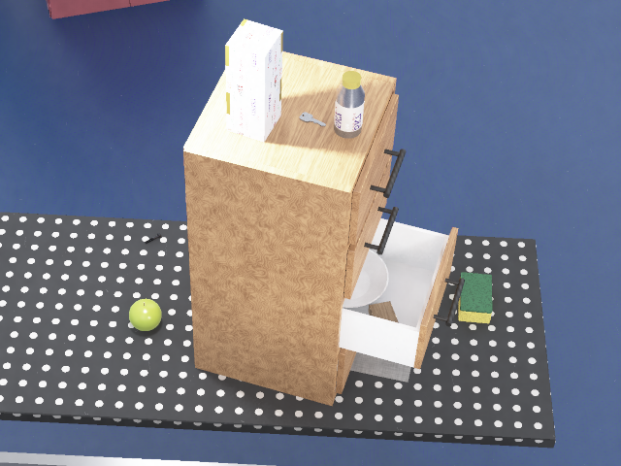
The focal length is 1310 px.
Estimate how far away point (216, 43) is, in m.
4.25
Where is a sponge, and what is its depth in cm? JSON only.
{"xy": [475, 298], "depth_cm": 264.1}
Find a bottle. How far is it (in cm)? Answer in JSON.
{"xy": [349, 106], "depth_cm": 208.3}
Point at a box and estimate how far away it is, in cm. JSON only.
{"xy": [253, 80], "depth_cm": 203.1}
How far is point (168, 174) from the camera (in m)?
3.86
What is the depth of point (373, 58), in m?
4.23
